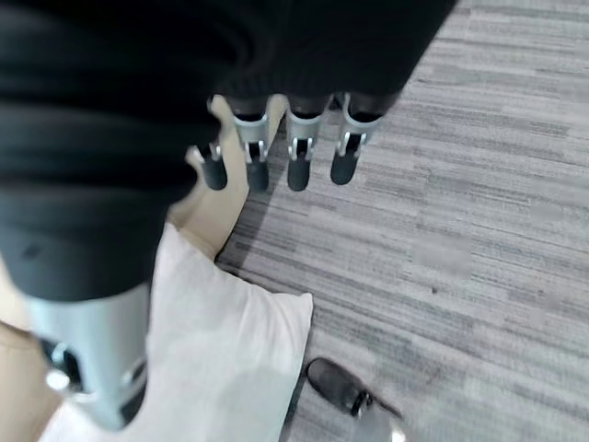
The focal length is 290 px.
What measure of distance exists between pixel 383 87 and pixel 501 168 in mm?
706

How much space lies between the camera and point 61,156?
0.046 m

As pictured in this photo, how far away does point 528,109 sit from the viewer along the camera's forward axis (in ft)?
2.161

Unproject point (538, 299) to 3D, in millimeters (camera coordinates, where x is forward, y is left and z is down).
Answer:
(521, -463, 116)

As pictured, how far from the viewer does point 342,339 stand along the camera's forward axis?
573 millimetres

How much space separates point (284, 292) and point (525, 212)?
1.671ft

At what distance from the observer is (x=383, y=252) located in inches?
24.05

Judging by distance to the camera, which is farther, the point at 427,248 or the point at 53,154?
the point at 427,248

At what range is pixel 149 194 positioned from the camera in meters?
0.055

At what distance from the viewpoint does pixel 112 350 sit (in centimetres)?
6.5

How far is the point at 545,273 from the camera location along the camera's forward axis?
533 millimetres

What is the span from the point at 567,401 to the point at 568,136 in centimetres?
52.8

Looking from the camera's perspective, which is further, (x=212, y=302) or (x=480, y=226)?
(x=480, y=226)

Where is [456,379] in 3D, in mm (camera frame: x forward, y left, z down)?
(510, -308, 253)

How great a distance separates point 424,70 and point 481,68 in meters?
0.131

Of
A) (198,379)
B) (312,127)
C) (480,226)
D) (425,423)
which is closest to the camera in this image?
(312,127)

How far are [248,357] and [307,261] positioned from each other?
0.275 meters

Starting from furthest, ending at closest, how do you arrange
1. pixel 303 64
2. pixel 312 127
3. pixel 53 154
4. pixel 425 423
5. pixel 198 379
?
pixel 425 423 → pixel 198 379 → pixel 312 127 → pixel 303 64 → pixel 53 154

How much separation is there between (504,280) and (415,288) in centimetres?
15.7

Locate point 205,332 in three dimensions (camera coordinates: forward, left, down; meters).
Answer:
(0.378, 0.097, 0.127)

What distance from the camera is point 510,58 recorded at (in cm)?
71.2

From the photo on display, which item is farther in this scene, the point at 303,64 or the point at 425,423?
the point at 425,423

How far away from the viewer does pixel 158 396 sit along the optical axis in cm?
32.5
